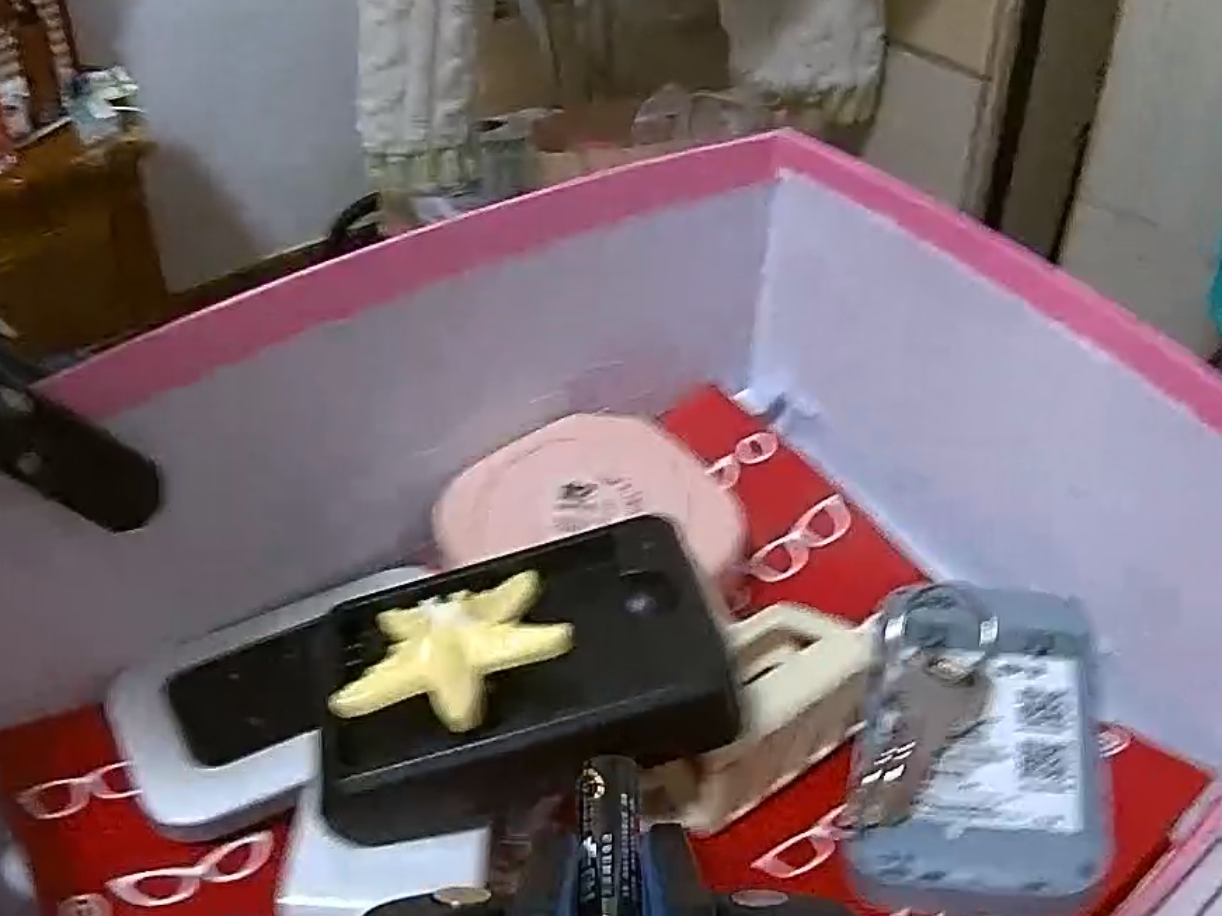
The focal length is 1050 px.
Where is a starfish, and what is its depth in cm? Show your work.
Location: (453, 662)
Edges: (330, 698), (571, 629)
Span in the image = sqrt((571 - 330)^2 + (698 - 629)^2) = 251 px
Physical span: about 5.5 cm
Depth = focal length * physical span / span in the image = 1050 * 5.5 / 251 = 23.0 cm
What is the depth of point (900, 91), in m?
1.105
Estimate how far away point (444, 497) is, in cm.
29.0
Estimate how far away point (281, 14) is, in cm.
128.6
